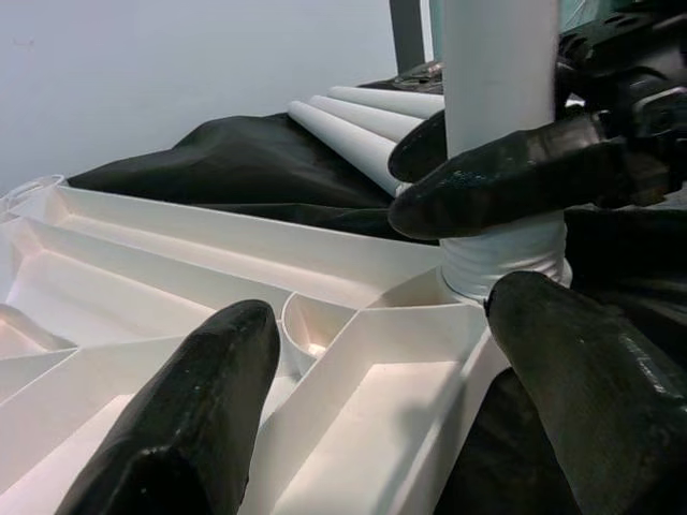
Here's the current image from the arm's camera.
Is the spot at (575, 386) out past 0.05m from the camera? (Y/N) Y.
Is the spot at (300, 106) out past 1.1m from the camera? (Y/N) N.
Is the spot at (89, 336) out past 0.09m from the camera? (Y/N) Y.
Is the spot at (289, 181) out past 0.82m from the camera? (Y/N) N.
